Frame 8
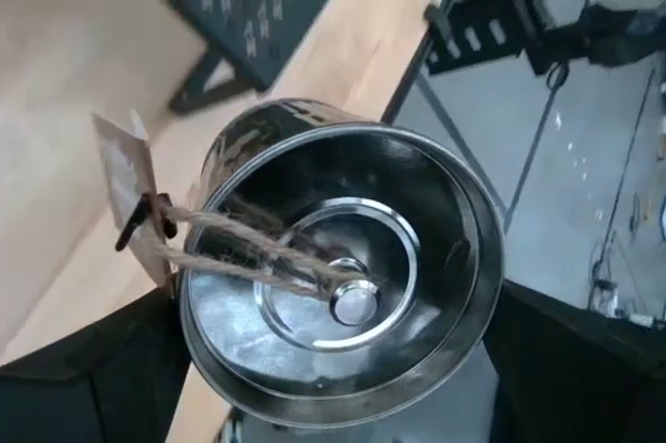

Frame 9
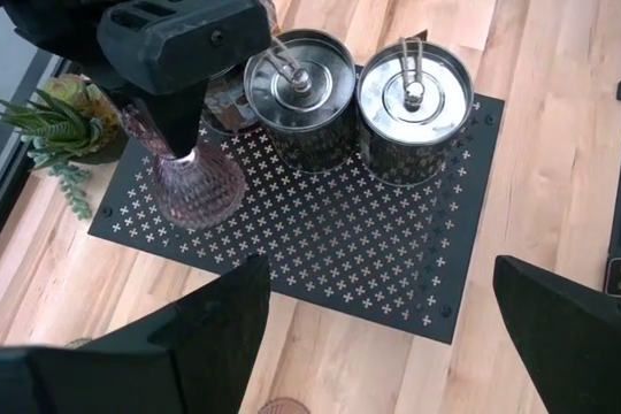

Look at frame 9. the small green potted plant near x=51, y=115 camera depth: 38.2 centimetres.
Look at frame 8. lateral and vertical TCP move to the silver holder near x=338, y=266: 0.2 centimetres to the left; 1.3 centimetres up.
